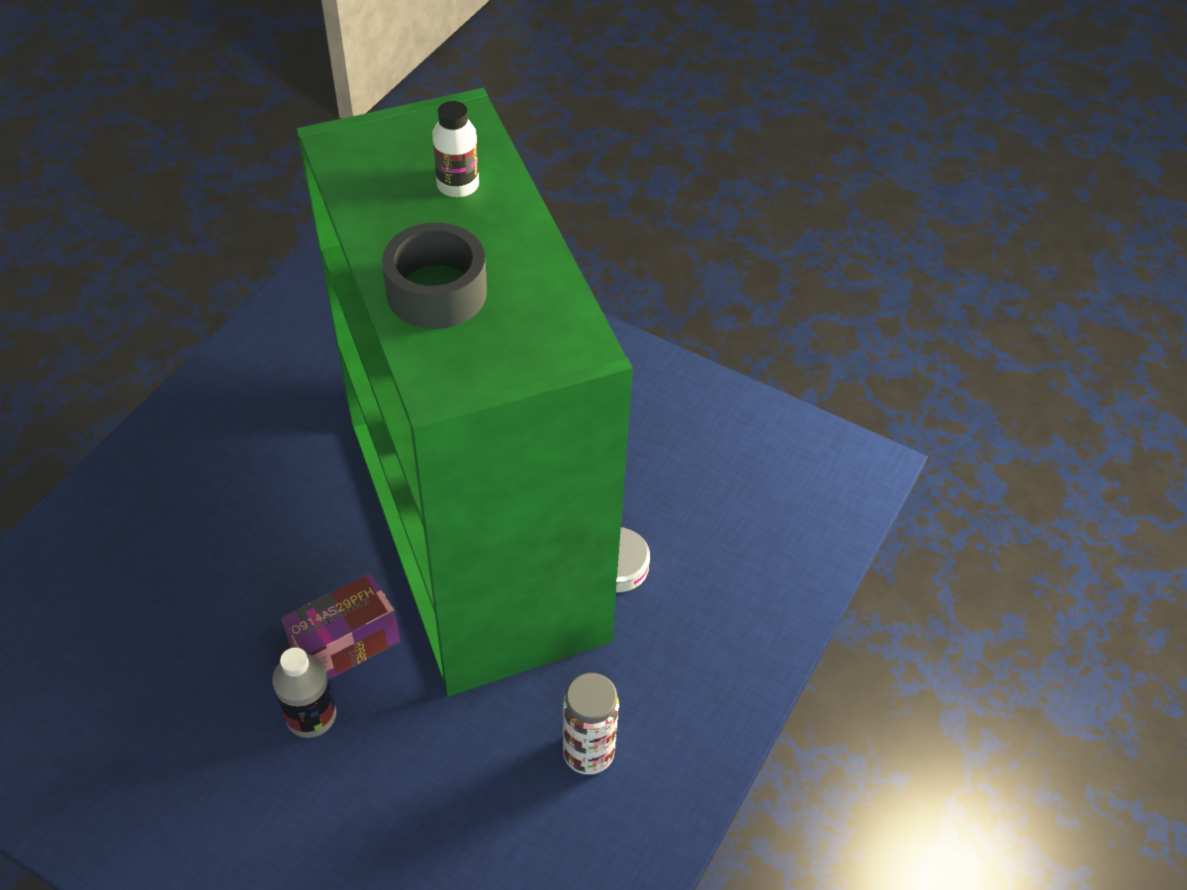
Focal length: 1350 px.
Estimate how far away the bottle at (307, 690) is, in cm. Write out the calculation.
True size ≈ 6.0 cm
Endpoints: (278, 700), (329, 683)
Size in the image = √((329 - 278)² + (700 - 683)²) = 54 px
Depth = focal length · true size / size in the image = 1350 · 6.0 / 54 = 150.0 cm
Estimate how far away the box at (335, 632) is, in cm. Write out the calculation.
True size ≈ 11.6 cm
Endpoints: (303, 649), (391, 605)
Size in the image = √((391 - 303)² + (649 - 605)²) = 98 px
Depth = focal length · true size / size in the image = 1350 · 11.6 / 98 = 159.8 cm
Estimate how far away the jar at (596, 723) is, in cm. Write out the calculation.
True size ≈ 6.1 cm
Endpoints: (562, 722), (617, 725)
Size in the image = √((617 - 562)² + (725 - 722)²) = 55 px
Depth = focal length · true size / size in the image = 1350 · 6.1 / 55 = 149.7 cm
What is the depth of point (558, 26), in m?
3.61
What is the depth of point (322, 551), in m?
1.78
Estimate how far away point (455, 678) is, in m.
1.63
